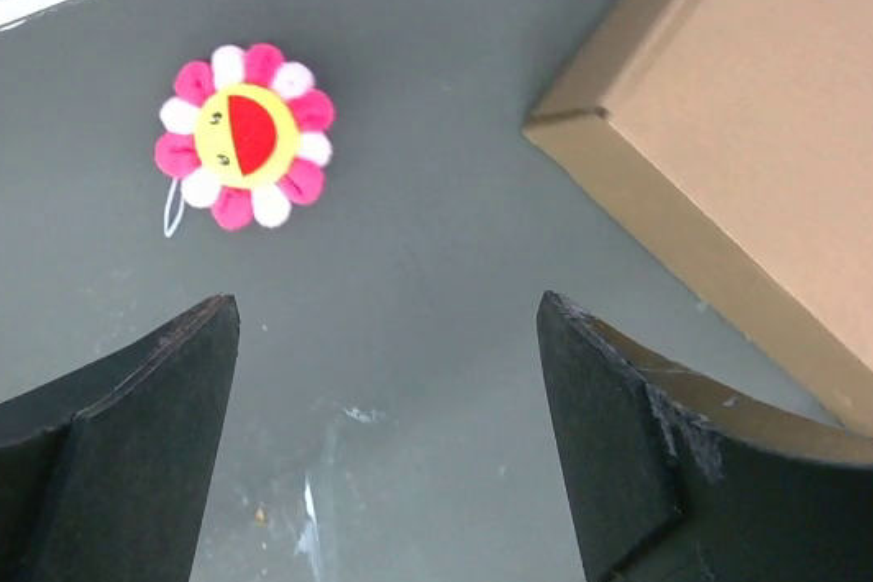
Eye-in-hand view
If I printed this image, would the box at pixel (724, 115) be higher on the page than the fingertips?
yes
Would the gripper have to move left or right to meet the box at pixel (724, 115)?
right
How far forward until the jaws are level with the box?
roughly 0.102 m
